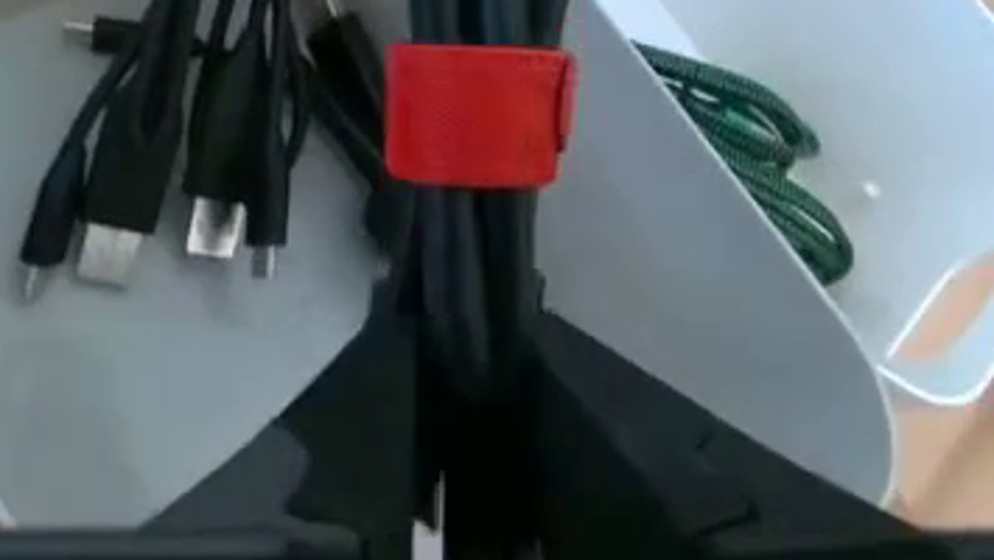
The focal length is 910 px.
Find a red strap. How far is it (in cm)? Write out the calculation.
Pixel: (474, 116)
Endpoints: (385, 117), (572, 117)
Span in pixels = 572 - 385 = 187 px
Physical span ≈ 1.8 cm
Depth = focal length * physical span / span in pixels = 910 * 1.8 / 187 = 8.8 cm
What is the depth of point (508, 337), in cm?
9.0
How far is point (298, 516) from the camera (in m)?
0.060
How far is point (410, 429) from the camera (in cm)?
7.6
